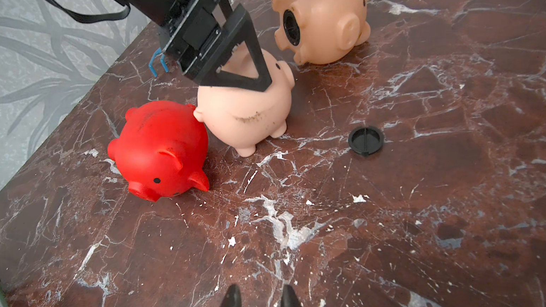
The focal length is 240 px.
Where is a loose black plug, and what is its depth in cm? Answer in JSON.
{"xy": [365, 139], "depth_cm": 26.6}
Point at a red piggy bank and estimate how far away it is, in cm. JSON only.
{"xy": [157, 151], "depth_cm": 26.0}
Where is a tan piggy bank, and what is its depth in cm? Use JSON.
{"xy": [323, 14], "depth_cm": 28.1}
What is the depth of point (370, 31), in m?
0.35
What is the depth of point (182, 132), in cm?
28.1
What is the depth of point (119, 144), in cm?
27.3
